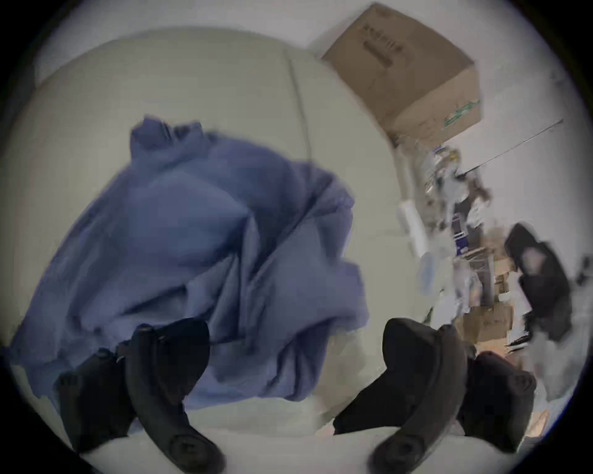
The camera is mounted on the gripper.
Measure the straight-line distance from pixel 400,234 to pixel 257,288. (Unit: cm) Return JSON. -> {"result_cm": 32.7}
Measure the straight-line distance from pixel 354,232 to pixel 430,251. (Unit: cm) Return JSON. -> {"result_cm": 33.9}
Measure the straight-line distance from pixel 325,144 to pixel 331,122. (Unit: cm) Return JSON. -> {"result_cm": 9.5}
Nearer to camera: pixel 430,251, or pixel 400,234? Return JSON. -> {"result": "pixel 400,234"}
